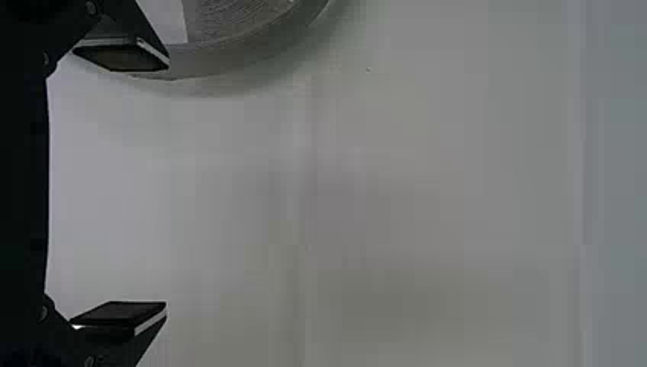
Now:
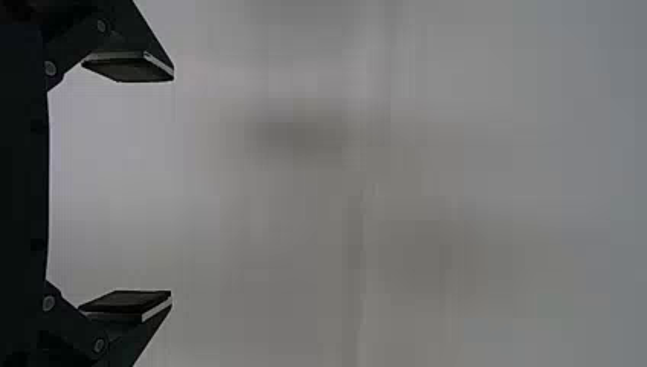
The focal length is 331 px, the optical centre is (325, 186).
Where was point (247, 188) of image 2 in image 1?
[193, 255]
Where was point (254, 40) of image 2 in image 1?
[198, 130]
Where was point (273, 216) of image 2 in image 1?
[217, 278]
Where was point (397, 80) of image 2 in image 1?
[318, 159]
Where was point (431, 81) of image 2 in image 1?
[344, 159]
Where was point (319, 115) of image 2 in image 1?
[255, 189]
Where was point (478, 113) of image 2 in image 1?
[383, 182]
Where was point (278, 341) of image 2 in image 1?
out of view
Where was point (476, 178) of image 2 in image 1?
[387, 233]
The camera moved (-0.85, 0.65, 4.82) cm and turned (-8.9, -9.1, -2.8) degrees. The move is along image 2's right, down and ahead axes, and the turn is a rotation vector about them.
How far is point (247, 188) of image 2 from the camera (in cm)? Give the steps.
Same point in image 1: (193, 255)
Lens distortion: small
With the camera's turn undone = (193, 255) rotated by (8.9, 9.1, 2.8) degrees = (251, 196)
Shift in y = 196 - 188 = 8 px, too small to triangulate
Depth by eye: about 23.0 cm
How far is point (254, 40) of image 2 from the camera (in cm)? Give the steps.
Same point in image 1: (198, 130)
Lens distortion: small
With the camera's turn undone = (198, 130) rotated by (8.9, 9.1, 2.8) degrees = (256, 74)
Shift in y = 74 - 40 = 34 px
Pixels from centre = 74 - 186 = -112 px
Depth = (focal length * move down - pixels from centre * move ahead) / shift = (331 * 0.65 - (-112) * 4.82) / 34 = (215.15 - (-539.84)) / 34 = 754.99 / 34 = 22.2 cm
